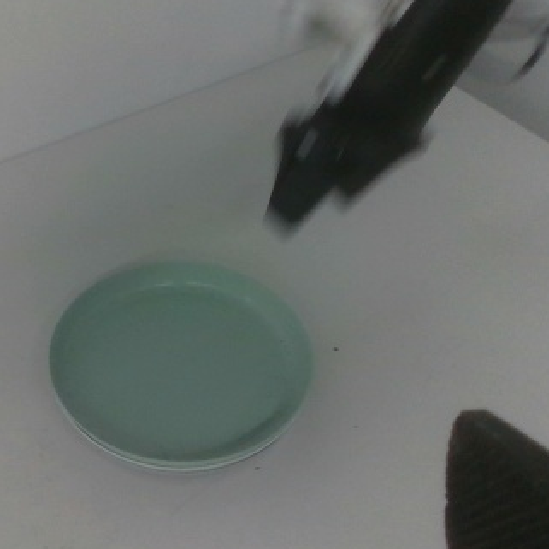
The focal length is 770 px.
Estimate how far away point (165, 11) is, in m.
0.73
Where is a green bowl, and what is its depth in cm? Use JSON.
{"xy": [178, 342], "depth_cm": 58.1}
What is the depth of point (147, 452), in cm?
51.5
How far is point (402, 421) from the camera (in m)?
0.54
